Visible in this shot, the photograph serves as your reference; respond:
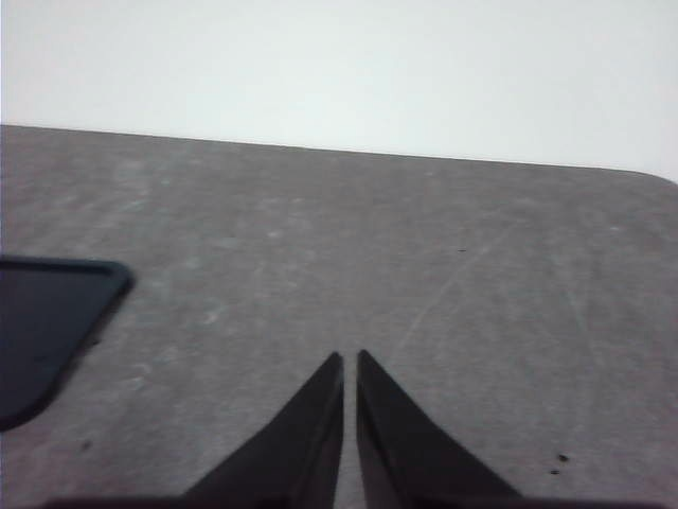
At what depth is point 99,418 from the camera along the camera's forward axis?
269 millimetres

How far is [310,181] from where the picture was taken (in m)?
0.608

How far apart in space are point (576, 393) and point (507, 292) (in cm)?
11.9

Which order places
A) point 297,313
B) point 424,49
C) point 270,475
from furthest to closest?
point 424,49 > point 297,313 > point 270,475

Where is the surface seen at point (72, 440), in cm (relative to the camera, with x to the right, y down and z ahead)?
(-14.6, 10.0, 25.5)

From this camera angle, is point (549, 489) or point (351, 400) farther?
point (351, 400)

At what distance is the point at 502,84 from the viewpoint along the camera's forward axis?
2.241 feet

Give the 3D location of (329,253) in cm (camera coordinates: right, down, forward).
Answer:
(-1.7, 0.1, 45.4)

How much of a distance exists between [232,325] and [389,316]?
12.0cm

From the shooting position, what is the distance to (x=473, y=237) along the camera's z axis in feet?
1.684

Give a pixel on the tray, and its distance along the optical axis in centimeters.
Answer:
(48,318), 33.1 centimeters

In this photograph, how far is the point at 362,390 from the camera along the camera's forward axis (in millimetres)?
101

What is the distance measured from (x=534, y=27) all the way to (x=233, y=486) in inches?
28.38

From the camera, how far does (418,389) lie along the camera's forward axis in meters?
0.311

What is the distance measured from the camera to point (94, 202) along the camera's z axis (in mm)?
502

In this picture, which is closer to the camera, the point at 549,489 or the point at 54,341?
the point at 549,489

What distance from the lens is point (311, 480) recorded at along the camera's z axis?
0.258 ft

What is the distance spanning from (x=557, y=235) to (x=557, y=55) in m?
0.290
